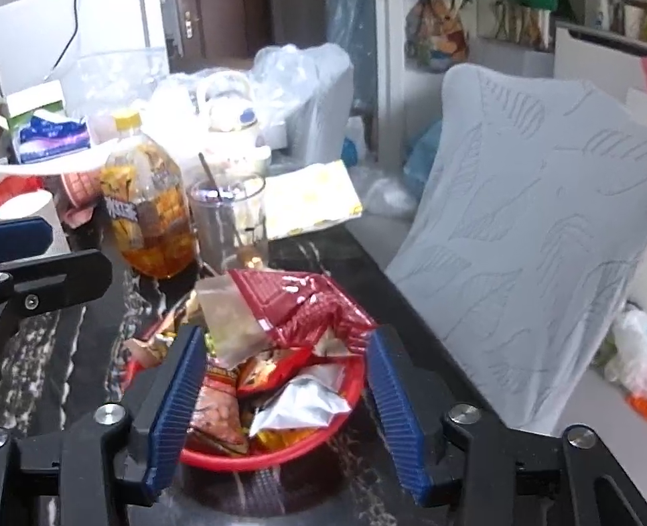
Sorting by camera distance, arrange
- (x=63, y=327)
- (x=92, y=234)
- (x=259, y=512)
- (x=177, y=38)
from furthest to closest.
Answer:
(x=177, y=38)
(x=92, y=234)
(x=63, y=327)
(x=259, y=512)

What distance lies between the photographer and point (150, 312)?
423 mm

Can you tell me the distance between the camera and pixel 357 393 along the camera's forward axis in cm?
27.1

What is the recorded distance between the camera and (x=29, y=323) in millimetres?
397

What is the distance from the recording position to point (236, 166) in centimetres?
57.7

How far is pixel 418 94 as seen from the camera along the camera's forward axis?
1966 mm

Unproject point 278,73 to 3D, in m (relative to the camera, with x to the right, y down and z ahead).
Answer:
(-0.080, -0.349, 0.702)

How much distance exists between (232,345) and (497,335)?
0.413 meters

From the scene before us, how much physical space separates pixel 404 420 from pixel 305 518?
21.4 cm

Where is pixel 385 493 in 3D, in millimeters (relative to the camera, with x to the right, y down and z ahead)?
(47, 166, 262)

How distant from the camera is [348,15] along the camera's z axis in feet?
6.257

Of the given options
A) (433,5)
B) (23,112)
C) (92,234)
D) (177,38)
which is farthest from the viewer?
(177,38)

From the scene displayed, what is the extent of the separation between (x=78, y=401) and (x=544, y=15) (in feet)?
9.072

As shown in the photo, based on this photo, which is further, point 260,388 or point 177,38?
point 177,38

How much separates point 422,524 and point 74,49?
1179 mm

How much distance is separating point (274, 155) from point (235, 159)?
22.2 cm

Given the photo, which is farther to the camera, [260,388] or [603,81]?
[603,81]

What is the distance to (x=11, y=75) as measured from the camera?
79.1 centimetres

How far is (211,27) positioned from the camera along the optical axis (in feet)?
10.783

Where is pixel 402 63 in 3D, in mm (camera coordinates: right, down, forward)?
(419, -990, 1885)

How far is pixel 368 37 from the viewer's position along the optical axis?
6.228ft

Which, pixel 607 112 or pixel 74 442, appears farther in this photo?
pixel 607 112

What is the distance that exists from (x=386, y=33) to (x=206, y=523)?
2040 millimetres
